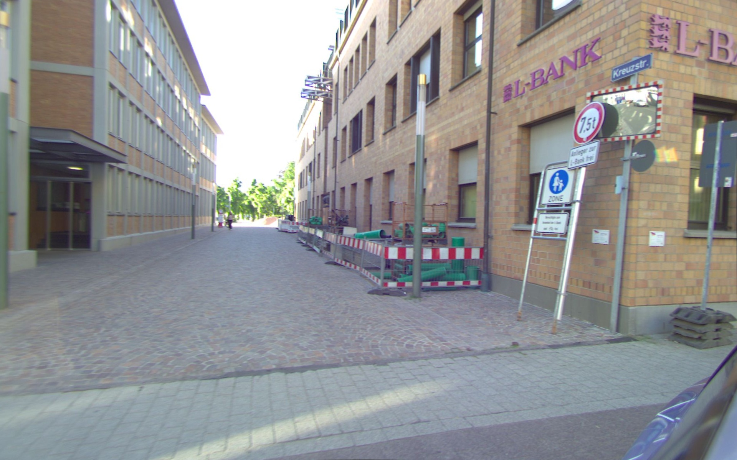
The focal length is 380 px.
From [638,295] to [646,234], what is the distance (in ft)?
2.84

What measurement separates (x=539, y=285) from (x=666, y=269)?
210 cm

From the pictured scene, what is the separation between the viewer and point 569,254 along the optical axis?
18.2ft

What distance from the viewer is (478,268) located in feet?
29.3

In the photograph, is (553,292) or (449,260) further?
(449,260)

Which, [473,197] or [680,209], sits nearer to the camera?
[680,209]

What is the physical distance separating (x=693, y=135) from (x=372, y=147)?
1373 centimetres

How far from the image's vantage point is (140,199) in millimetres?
19710

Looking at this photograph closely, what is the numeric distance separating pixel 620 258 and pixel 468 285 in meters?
3.68

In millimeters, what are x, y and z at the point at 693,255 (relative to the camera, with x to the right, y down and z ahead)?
(5040, 439, 5825)

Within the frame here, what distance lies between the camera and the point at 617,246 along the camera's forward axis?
580 centimetres

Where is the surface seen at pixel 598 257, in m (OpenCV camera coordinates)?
(3.76, 0.50, 6.12)

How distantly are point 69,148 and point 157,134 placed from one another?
1148 cm

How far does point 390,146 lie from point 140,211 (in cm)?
1350

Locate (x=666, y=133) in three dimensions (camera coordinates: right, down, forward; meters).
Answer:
(4.47, -1.30, 5.62)

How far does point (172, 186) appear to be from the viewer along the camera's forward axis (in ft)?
87.8

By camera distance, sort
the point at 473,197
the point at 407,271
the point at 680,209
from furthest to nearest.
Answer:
the point at 473,197
the point at 407,271
the point at 680,209

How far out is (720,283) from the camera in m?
6.04

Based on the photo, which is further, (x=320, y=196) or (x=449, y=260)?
(x=320, y=196)

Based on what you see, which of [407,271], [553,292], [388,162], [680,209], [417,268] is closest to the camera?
[680,209]

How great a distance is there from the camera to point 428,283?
843 centimetres

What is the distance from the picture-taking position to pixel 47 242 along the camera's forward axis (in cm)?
1449

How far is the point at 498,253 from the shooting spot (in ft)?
28.4
